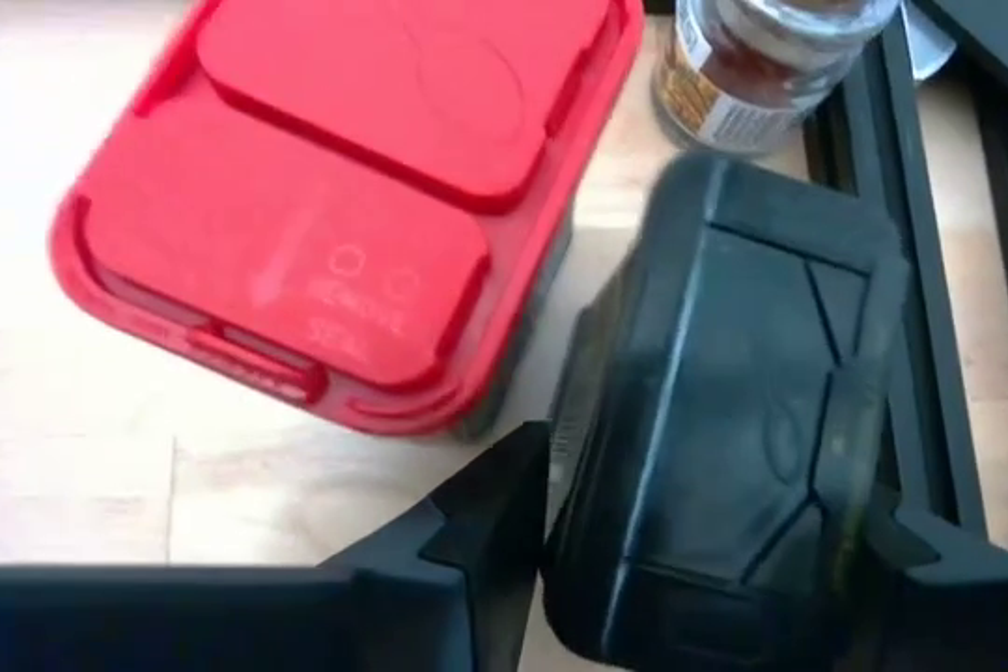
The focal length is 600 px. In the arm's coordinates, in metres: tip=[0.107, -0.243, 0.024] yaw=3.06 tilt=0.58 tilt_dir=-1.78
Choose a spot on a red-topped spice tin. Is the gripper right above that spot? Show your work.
Red-topped spice tin: at (310, 232)
Where the gripper would land: (642, 439)
Error right in the picture ~ -0.044 m
Error up in the picture ~ 0.019 m
Picture right, in the arm's axes = (cos(yaw), sin(yaw)) = (cos(3.06), sin(3.06)) = (-0.997, 0.082)
Picture up, in the arm's axes = (-sin(yaw), cos(yaw)) = (-0.082, -0.997)
Move = error right * picture right + error up * picture up = -0.044 * (-0.997, 0.082) + 0.019 * (-0.082, -0.997) = (0.042, -0.023) m
Target = tip + move = (0.107, -0.243) + (0.042, -0.023) = (0.149, -0.266) m
Distance to move = sqrt(0.042**2 + (-0.023)**2) = 0.048 m
Lined up (within 0.02 m)? 0.048 >= 0.02, so no
